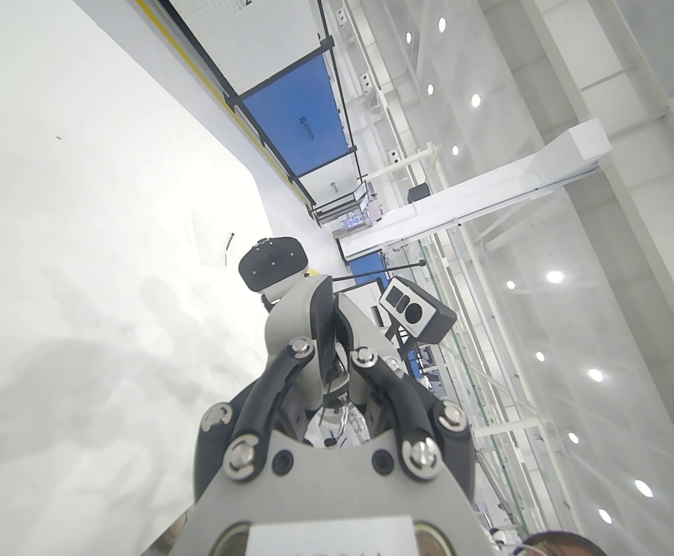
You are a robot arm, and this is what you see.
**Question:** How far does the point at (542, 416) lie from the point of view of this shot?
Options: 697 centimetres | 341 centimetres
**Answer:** 341 centimetres

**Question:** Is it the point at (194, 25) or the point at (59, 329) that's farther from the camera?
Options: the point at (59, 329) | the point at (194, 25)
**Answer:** the point at (194, 25)

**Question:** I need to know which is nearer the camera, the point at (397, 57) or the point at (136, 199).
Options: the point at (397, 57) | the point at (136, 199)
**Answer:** the point at (136, 199)

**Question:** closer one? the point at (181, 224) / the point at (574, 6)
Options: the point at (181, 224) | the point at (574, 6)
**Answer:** the point at (181, 224)

